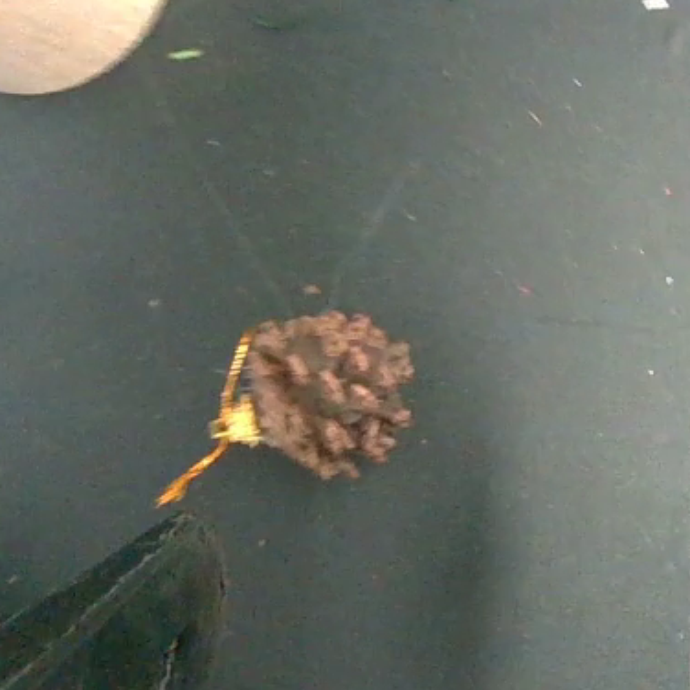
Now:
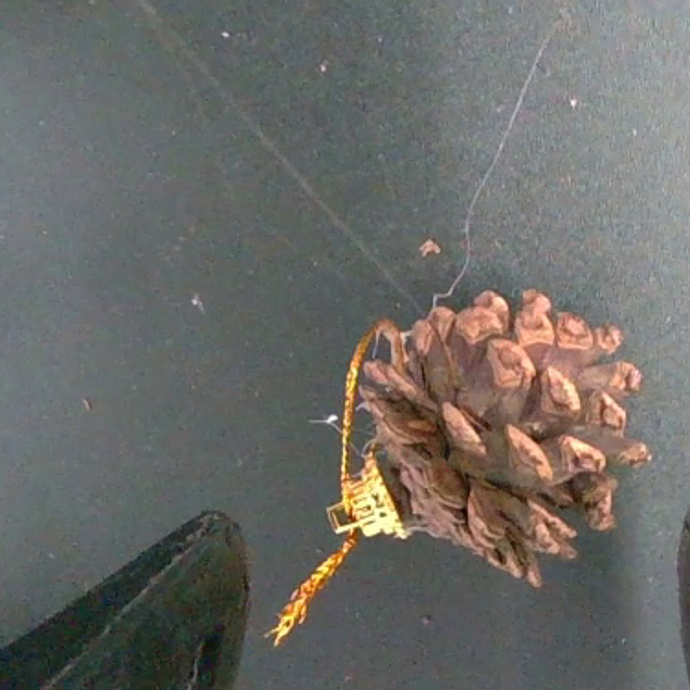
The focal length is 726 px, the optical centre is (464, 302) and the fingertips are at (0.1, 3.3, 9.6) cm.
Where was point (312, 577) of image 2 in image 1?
[194, 467]
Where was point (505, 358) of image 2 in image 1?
[330, 339]
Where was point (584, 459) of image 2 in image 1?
[363, 398]
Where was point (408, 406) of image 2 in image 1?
[271, 356]
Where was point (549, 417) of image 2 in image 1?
[349, 374]
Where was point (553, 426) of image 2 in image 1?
[349, 379]
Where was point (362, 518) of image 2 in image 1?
[230, 429]
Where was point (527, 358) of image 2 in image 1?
[344, 342]
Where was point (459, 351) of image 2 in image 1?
[310, 335]
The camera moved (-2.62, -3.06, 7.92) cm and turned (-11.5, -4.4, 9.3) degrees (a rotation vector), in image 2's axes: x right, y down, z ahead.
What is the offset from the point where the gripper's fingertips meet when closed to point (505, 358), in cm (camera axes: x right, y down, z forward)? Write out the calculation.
Match in image 1: (330, 339)
Lens distortion: small
Without the rotation = (330, 339) rotated by (11.5, 4.4, -9.3) degrees = (382, 210)
Parallax in y = 210 - 358 = -148 px
Pixels from centre = 210 - 302 = -92 px
Depth = (focal length × move down - pixels from centre × move ahead) / parallax = (726 × (-3.06) - (-92) × 7.92) / (-148) = (-2221.56 - (-728.64)) / (-148) = -1492.92 / (-148) = 10.1 cm
Right of the camera = (x - centre x) × depth / focal length = (505 - 464) × 10.1 / 726 = 0.6 cm
Down from the camera = (y - centre y) × depth / focal length = (358 - 302) × 10.1 / 726 = 0.8 cm
Offset = (right, down, depth) - fingertips = (0.6, 0.8, 10.1) - (0.1, 3.3, 9.6) = (0.5, -2.5, 0.5) cm
Is that point where the fingertips would close? no
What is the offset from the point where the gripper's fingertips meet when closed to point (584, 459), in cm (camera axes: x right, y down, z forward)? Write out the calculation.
Match in image 1: (363, 398)
Lens distortion: small
Without the rotation = (363, 398) rotated by (11.5, 4.4, -9.3) degrees = (425, 262)
Parallax in y = 262 - 459 = -197 px
Pixels from centre = 262 - 302 = -40 px
Depth = (focal length × move down - pixels from centre × move ahead) / parallax = (726 × (-3.06) - (-40) × 7.92) / (-197) = (-2221.56 - (-316.8)) / (-197) = -1904.76 / (-197) = 9.7 cm
Right of the camera = (x - centre x) × depth / focal length = (584 - 464) × 9.7 / 726 = 1.6 cm
Down from the camera = (y - centre y) × depth / focal length = (459 - 302) × 9.7 / 726 = 2.1 cm
Offset = (right, down, depth) - fingertips = (1.6, 2.1, 9.7) - (0.1, 3.3, 9.6) = (1.5, -1.2, 0.1) cm
Is that point where the fingertips would close? maybe
